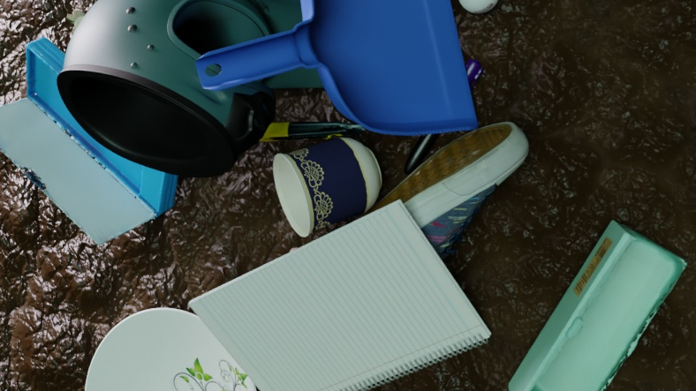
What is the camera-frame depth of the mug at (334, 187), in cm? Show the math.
Edge pixels: (278, 200), (379, 166)
Real size across the line of sight: about 10.7 cm
Size in pixels = sqrt((379 - 278)^2 + (200 - 166)^2) = 107 px
Focal length: about 810 px
Depth = focal length * real size / size in pixels = 810 * 10.7 / 107 = 81.0 cm
